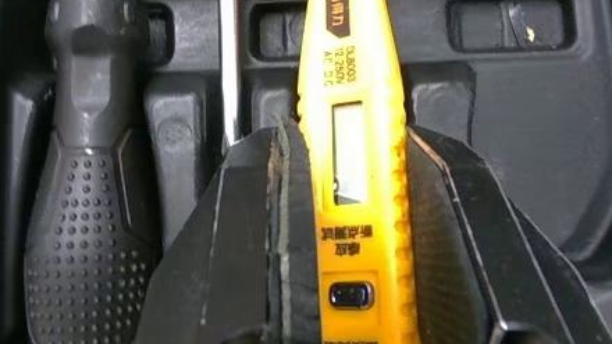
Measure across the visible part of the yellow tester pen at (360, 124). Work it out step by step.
Actual size ≈ 1.9 cm
Edges: (301, 129), (405, 121)
Size in pixels = √((405 - 301)² + (129 - 121)²) = 104 px
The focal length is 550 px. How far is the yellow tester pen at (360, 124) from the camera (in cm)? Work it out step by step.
Distance = focal length × actual size / size in pixels = 550 × 1.9 / 104 = 10.0 cm
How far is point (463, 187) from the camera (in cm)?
7.3
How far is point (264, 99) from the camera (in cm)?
11.3
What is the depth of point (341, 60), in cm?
10.0
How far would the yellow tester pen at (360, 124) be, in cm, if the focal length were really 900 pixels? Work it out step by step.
Distance = focal length × actual size / size in pixels = 900 × 1.9 / 104 = 16.4 cm
